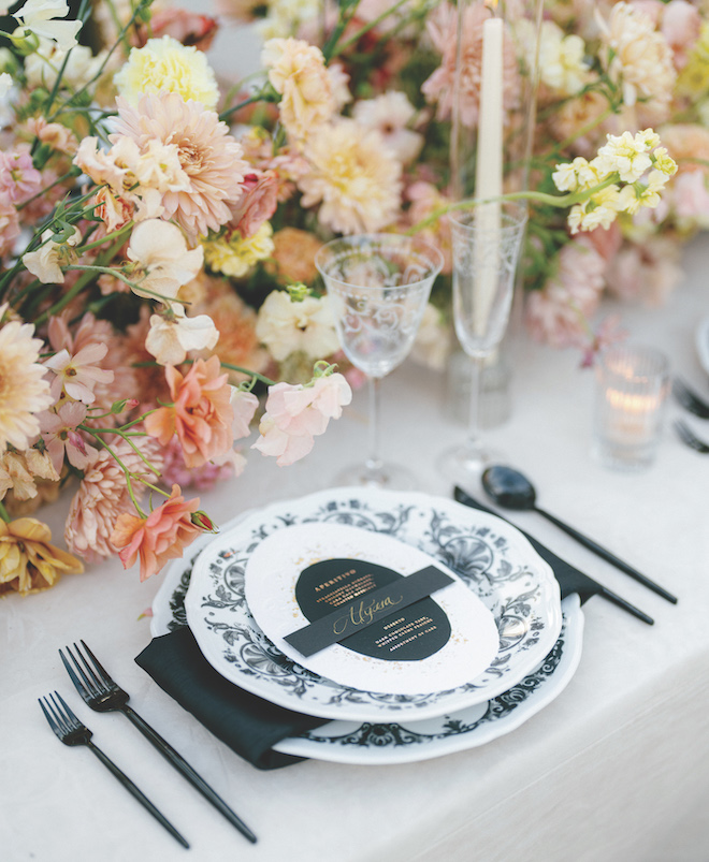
(1) What width must the gripper clear to close on the folded napkin located at x=264, y=716? No need to be exact. Don't use digits.
Solution: ten centimetres
(2) Compare the depth of the wine glass located at x=482, y=309 and the place card located at x=352, y=576; which is closer to the camera?
Solution: the place card
(3) wondering how long the wine glass located at x=482, y=309 is
No need to be exact. Don't use digits.
Solution: twenty-two centimetres
